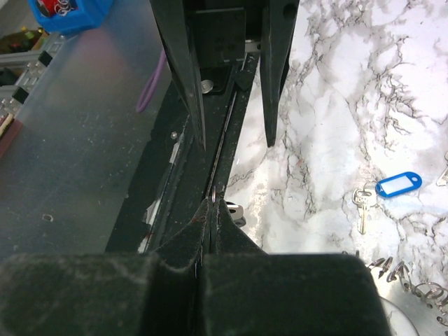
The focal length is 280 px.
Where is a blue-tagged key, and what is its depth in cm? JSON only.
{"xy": [397, 184], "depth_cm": 30.6}
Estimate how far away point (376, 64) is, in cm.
39.3
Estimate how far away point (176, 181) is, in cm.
40.0
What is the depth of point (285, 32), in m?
0.162
